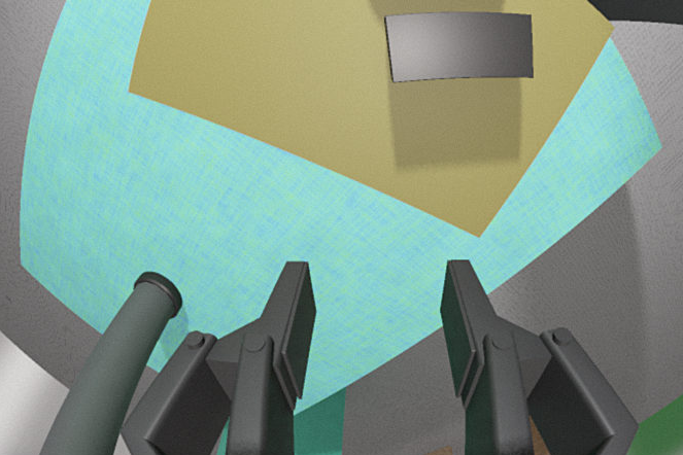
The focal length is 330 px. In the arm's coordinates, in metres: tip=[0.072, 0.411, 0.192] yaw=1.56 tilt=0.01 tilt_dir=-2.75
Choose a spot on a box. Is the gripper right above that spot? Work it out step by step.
Box: pixel (458, 45)
Where the gripper would land: (377, 112)
Offset right in the picture ≈ 0.071 m
Offset up in the picture ≈ 0.074 m
Picture right, in the arm's axes = (cos(yaw), sin(yaw)) = (cos(1.56), sin(1.56)) = (0.011, 1.000)
Picture up, in the arm's axes = (-sin(yaw), cos(yaw)) = (-1.000, 0.011)
Move = offset right × picture right + offset up × picture up = 0.071 × (0.011, 1.000) + 0.074 × (-1.000, 0.011) = (-0.073, 0.072) m
Goal = tip + move = (0.072, 0.411) + (-0.073, 0.072) = (-0.001, 0.483) m
Length of the move = √((-0.073)² + 0.072²) = 0.103 m
Lined up (within 0.02 m)? 0.103 ≥ 0.02, so no
